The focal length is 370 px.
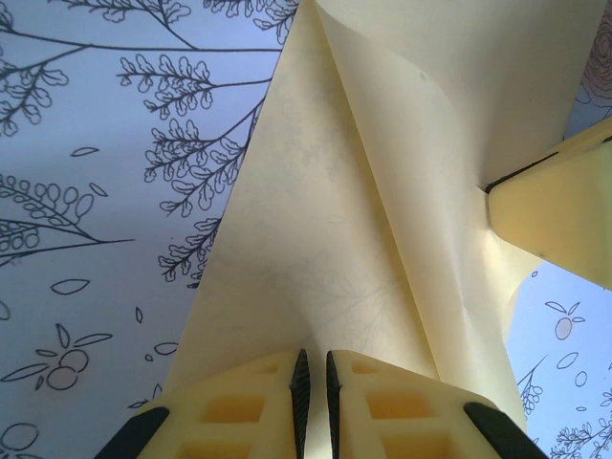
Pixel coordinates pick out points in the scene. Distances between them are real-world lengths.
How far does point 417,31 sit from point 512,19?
0.038 metres

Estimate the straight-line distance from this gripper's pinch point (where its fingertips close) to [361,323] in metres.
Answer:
0.017

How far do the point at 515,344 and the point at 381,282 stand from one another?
58 millimetres

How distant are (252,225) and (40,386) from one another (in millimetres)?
54

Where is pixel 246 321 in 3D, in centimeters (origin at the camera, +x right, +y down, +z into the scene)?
(-1.5, 2.2, 8.9)

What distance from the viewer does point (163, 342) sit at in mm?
82

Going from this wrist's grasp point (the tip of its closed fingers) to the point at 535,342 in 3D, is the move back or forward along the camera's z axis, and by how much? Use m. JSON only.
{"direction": "forward", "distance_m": 0.033}

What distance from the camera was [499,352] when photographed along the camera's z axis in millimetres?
118

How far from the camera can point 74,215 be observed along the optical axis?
0.075 meters

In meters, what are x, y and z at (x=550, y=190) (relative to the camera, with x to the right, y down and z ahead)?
(0.058, -0.010, 0.089)

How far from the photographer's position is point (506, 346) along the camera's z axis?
122mm

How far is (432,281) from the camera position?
0.103m

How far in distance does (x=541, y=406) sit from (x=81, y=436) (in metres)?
0.140

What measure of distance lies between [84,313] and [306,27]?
83mm

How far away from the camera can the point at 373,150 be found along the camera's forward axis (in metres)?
0.097

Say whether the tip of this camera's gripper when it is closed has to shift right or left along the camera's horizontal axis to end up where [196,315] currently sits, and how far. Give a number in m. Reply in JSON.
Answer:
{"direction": "left", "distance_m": 0.027}

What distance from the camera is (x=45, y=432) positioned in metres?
0.075

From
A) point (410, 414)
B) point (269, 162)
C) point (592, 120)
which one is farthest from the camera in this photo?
point (592, 120)

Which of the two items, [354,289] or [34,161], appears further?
[354,289]

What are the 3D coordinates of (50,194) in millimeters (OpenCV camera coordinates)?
(-51, -7, 73)

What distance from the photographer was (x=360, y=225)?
99mm

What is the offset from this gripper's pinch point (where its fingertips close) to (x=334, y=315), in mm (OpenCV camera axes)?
(5, -12, 4)

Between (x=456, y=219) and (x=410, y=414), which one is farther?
(x=456, y=219)

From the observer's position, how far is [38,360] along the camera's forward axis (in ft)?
0.242

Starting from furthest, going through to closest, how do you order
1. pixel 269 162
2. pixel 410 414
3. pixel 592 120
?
1. pixel 592 120
2. pixel 269 162
3. pixel 410 414

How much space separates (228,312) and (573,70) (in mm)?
140

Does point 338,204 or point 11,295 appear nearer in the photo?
point 11,295
